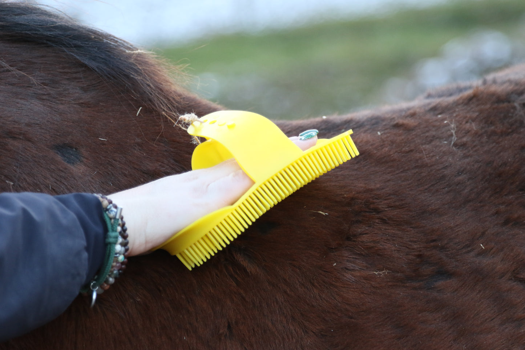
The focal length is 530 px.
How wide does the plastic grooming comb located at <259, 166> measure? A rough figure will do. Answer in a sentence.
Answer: I'd estimate 8 centimetres.
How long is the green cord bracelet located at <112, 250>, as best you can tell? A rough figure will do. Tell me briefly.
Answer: 7 centimetres end to end.
